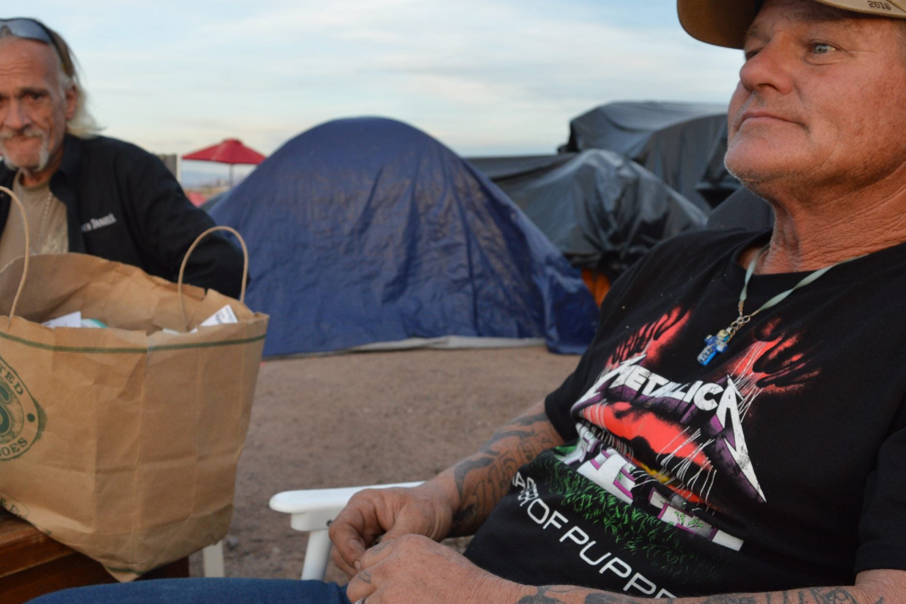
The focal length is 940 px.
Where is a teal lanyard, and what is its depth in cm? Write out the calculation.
Pixel: (743, 318)
Edges: (697, 357), (855, 257)
Size in pixels = sqrt((855 - 697)**2 + (357 - 257)**2) = 187 px
Actual size ~ 18.4 cm
Depth = focal length * actual size / size in pixels = 940 * 18.4 / 187 = 92.5 cm
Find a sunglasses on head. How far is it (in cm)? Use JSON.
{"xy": [17, 31], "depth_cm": 157.3}
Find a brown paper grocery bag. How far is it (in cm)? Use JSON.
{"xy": [110, 404], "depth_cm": 93.6}
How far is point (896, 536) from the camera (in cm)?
70.3
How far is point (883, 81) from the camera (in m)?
0.881
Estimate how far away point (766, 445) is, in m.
0.810
